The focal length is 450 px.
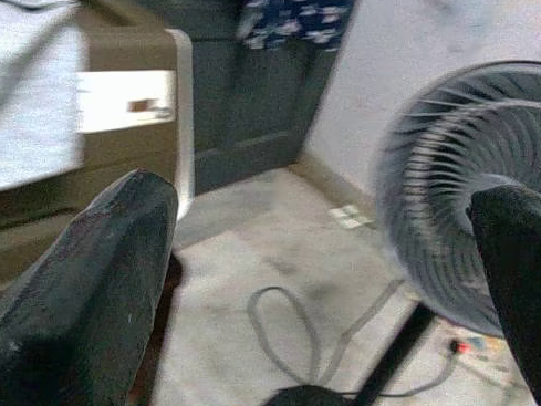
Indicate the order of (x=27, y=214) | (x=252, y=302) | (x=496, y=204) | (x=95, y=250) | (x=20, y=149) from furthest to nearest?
(x=252, y=302) > (x=27, y=214) > (x=20, y=149) > (x=496, y=204) > (x=95, y=250)

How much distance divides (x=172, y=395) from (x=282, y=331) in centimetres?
28.6

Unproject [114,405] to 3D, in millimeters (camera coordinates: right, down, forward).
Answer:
(-25, 33, 76)

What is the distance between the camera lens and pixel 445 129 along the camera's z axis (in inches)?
16.86

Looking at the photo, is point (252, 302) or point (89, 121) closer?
point (89, 121)

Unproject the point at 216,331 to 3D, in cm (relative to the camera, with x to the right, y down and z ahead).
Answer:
(-12.0, 28.5, 101.7)

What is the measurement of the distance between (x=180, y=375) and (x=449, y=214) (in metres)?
0.689

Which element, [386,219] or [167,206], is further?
[386,219]

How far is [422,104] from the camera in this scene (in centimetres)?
43.5

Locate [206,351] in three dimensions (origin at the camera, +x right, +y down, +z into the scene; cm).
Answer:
(-13.6, 31.4, 97.5)

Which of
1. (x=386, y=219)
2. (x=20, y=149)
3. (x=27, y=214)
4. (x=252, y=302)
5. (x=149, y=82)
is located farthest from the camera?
(x=252, y=302)

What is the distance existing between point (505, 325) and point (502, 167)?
35.5 cm

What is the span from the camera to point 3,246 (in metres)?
0.352

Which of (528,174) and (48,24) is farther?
(528,174)

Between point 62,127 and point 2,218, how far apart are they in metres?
0.082

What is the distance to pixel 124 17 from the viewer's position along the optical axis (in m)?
0.432

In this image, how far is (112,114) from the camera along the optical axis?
0.387 meters

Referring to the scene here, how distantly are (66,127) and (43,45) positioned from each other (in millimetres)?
59

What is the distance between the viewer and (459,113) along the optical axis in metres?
0.416

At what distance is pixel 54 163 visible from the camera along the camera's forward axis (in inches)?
12.77

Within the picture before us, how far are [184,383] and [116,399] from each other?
35.85 inches

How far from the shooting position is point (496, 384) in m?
1.101

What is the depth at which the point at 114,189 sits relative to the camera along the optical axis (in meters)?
0.086
